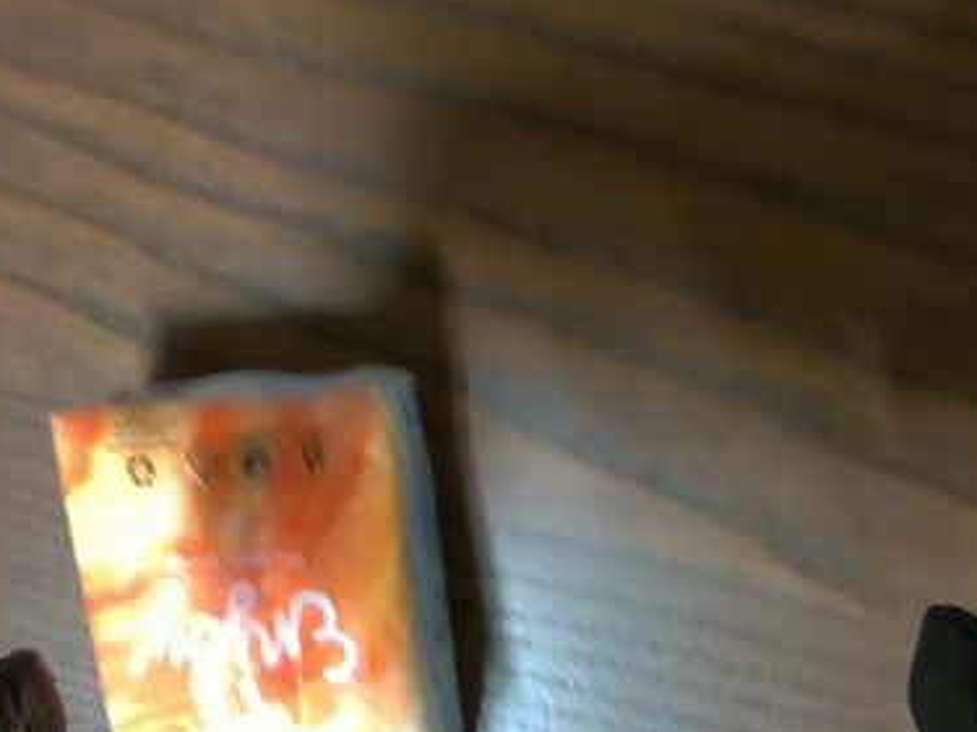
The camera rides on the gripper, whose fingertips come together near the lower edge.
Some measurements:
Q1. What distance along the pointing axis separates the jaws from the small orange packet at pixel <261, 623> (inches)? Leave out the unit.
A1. 0.8

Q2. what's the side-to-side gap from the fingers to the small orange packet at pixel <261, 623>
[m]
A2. 0.028 to the left

